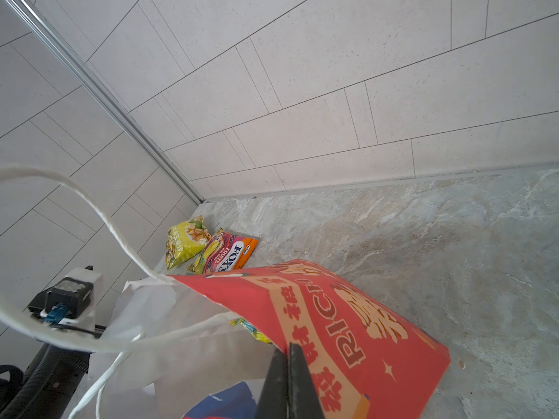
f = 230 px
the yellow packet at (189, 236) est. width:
12.6cm
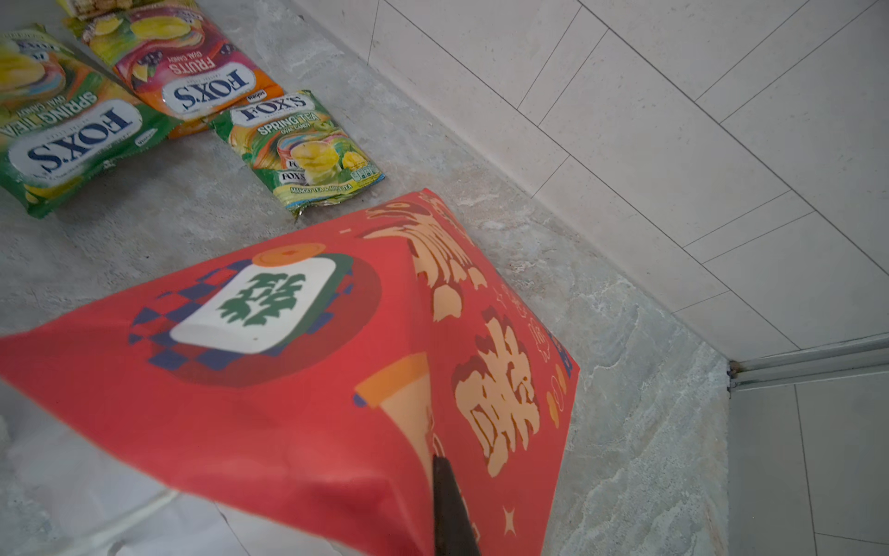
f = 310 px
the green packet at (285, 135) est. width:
14.2cm
